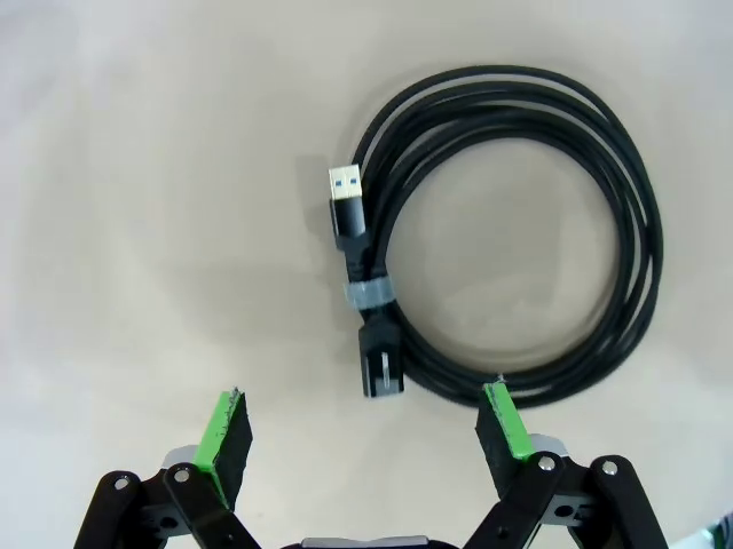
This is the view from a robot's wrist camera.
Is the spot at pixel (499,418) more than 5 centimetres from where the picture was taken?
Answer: yes
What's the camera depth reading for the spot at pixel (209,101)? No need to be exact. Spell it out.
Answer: seventeen centimetres
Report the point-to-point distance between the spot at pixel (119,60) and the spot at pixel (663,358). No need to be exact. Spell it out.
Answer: thirty-four centimetres
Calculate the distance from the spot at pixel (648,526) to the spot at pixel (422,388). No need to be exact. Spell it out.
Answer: thirteen centimetres
